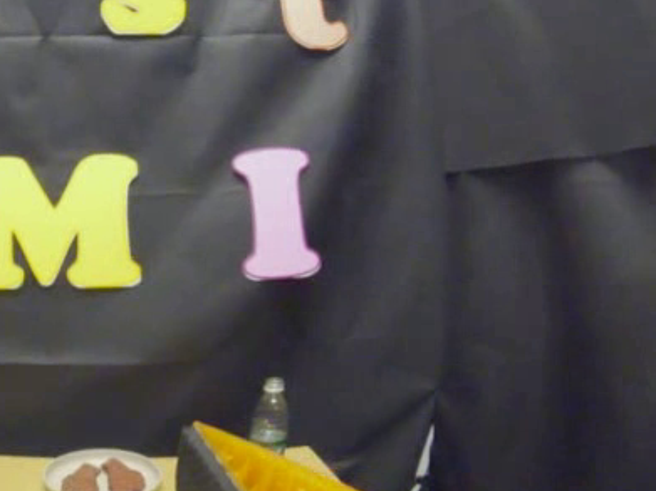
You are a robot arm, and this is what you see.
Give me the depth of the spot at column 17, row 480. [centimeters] 74.2 centimeters.
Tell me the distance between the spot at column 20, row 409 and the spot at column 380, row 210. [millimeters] 949 millimeters.
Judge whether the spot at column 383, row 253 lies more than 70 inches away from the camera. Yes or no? No.
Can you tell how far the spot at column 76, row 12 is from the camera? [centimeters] 107.2 centimeters.
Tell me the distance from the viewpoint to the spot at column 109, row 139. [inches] 42.4 inches.
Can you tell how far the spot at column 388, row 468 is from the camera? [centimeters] 127.5 centimeters.
